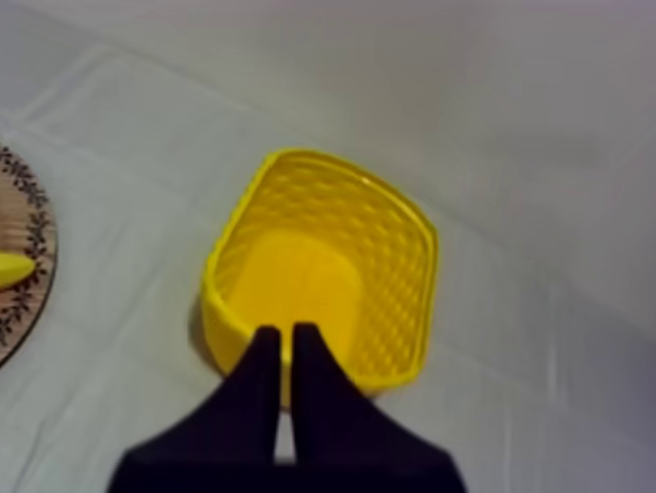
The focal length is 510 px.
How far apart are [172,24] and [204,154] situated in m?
0.193

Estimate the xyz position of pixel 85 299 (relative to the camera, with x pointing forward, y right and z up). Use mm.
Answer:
(402, -208, -46)

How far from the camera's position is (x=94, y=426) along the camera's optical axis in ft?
1.138

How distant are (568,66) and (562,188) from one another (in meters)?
0.166

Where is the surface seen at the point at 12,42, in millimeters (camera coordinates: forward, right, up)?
(534, -411, 269)

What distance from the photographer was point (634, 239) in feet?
2.052

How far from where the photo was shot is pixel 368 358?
0.448 m

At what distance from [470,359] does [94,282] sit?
1.295 ft

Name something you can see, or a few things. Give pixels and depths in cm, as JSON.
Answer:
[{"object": "empty yellow basket", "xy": [415, 262], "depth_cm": 47.9}]

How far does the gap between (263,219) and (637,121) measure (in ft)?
1.500

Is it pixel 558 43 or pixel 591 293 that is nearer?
pixel 558 43

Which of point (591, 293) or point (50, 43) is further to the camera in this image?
point (591, 293)

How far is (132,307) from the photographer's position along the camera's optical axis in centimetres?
41.8

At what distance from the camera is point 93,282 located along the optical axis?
415 mm

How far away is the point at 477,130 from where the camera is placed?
23.23 inches

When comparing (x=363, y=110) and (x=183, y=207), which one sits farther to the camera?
(x=363, y=110)

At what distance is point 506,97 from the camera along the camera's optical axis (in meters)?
0.555

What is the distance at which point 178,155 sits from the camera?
1.765 feet
